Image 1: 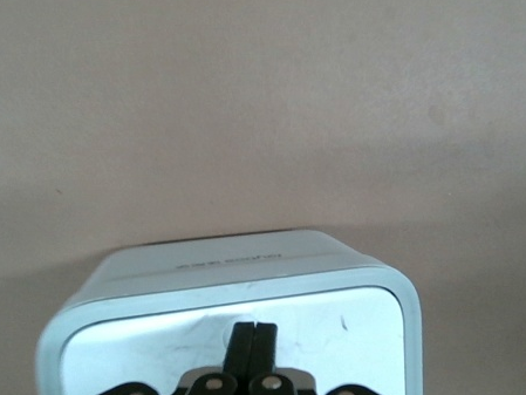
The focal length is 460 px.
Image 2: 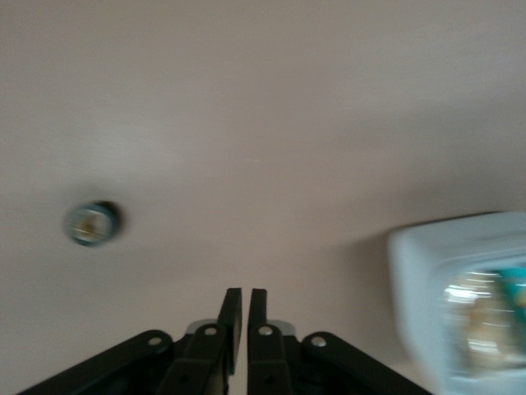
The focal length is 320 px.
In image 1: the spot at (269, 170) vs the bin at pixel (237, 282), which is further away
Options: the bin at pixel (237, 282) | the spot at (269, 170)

the spot at (269, 170)

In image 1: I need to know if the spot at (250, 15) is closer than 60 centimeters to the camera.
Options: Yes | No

Yes

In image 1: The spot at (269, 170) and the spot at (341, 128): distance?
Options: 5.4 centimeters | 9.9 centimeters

5.4 centimeters

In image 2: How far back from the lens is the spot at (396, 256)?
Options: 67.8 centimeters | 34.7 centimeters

34.7 centimeters

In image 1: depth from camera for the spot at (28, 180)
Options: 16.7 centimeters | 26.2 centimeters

26.2 centimeters

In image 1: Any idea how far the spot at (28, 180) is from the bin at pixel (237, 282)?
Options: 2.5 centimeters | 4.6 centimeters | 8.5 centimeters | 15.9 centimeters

15.9 centimeters

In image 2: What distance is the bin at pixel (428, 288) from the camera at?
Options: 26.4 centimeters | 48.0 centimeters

26.4 centimeters

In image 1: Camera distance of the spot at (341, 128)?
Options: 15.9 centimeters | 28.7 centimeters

28.7 centimeters

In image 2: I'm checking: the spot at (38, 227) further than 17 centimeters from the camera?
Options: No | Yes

Yes

